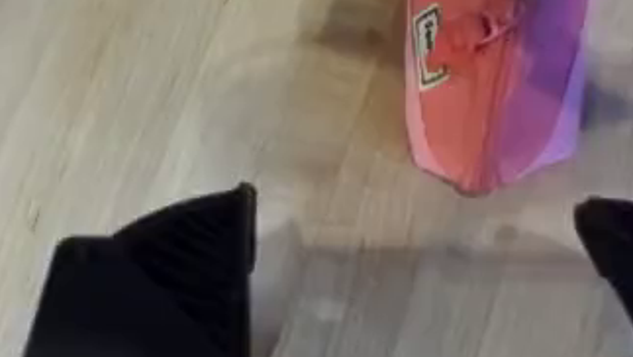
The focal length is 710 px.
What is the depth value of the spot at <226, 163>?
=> approx. 37.6 cm
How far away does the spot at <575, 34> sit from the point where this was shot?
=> approx. 31.5 cm
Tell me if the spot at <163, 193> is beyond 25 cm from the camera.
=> yep
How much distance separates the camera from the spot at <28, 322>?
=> approx. 36.6 cm
